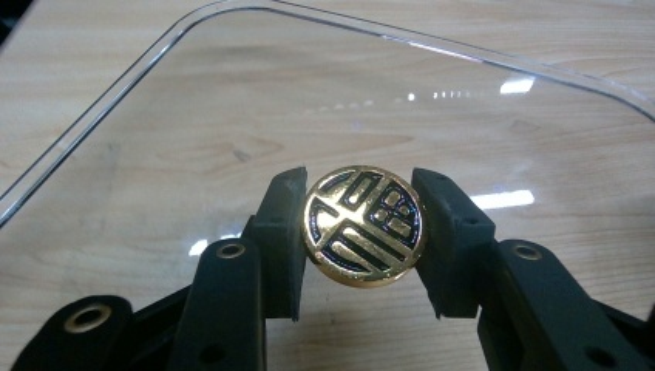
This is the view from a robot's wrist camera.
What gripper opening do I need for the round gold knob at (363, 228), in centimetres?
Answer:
3.1
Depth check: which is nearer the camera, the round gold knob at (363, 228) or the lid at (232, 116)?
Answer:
round gold knob
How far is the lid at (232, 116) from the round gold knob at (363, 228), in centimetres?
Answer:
12.8
